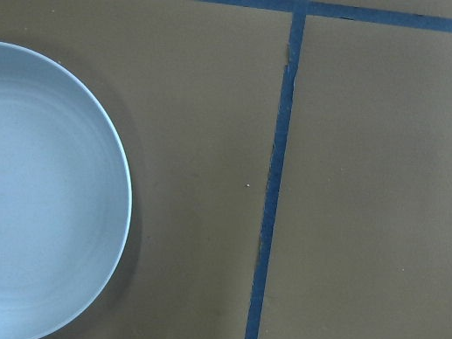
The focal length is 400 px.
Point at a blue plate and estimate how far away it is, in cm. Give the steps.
Position in the image: (59, 190)
Edges: (58, 65), (58, 328)
Span in pixels = 328 − 65 = 263 px
Physical span ≈ 19.5 cm
Depth = focal length × physical span / span in pixels = 400 × 19.5 / 263 = 29.7 cm
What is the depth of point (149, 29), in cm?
31.4
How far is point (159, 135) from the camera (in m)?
0.318
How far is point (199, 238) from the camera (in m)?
0.321
